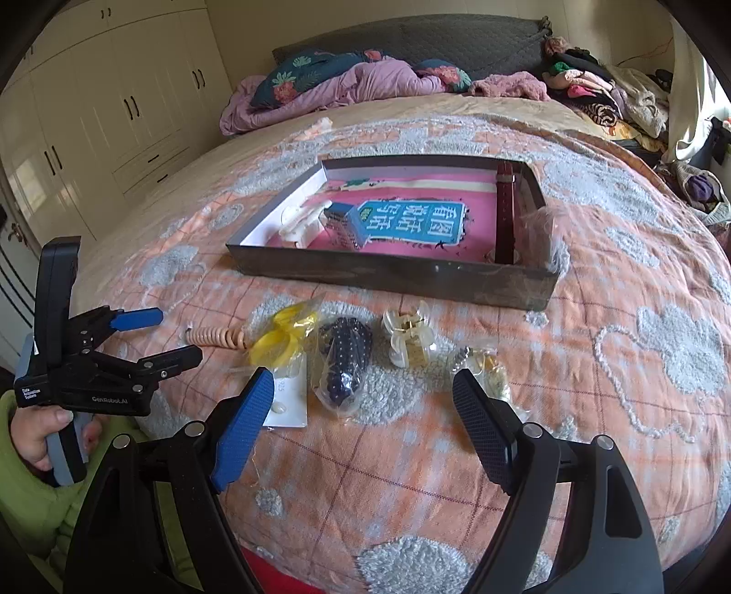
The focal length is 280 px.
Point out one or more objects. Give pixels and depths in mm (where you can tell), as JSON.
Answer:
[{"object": "coiled hair tie", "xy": [219, 340]}, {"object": "bedspread", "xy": [594, 411]}, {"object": "cream hair clip", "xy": [407, 338], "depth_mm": 181}, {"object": "gold packet", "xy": [484, 370], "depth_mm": 153}, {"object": "box", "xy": [393, 274], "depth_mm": 211}]

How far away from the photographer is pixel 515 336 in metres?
0.177

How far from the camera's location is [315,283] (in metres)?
0.252

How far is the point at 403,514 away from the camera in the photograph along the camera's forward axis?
0.392ft

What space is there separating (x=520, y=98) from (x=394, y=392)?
1446 mm

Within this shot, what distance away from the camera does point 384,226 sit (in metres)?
0.285

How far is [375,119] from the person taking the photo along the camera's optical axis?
79.5 cm

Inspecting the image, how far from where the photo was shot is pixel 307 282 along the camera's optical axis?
0.255m

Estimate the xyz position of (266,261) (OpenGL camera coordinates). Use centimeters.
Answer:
(-9.2, 3.7, -25.5)

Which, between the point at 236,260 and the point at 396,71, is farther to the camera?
the point at 396,71

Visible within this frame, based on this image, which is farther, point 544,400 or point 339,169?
point 339,169

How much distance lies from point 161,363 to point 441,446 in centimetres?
18.8

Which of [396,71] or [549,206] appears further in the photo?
[396,71]

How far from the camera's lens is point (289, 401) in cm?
17.3

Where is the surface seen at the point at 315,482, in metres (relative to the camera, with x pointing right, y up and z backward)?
(-0.028, -0.109, -0.141)

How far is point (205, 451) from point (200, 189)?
0.787m

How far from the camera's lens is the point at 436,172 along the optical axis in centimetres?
34.8

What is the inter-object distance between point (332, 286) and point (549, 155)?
0.492 metres
